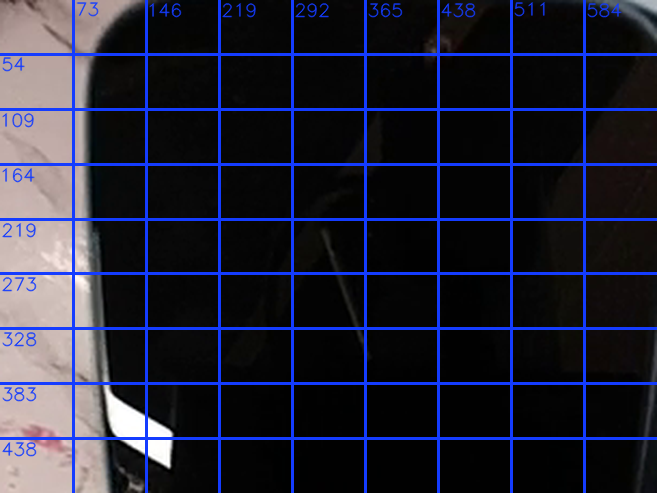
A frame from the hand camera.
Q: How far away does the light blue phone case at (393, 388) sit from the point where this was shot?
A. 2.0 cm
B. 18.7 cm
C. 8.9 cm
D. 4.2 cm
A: C
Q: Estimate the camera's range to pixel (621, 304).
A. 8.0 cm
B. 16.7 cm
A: A
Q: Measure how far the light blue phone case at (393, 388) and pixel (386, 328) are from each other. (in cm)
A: 0.8 cm.
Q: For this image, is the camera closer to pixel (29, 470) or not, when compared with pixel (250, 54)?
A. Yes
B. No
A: B
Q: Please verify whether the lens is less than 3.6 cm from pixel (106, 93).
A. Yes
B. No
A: B
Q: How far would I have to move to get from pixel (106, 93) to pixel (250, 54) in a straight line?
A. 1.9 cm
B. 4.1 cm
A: A
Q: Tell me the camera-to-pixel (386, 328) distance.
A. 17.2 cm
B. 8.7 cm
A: B
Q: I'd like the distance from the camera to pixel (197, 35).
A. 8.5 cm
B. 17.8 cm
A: A
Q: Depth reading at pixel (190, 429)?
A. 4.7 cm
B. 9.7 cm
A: B
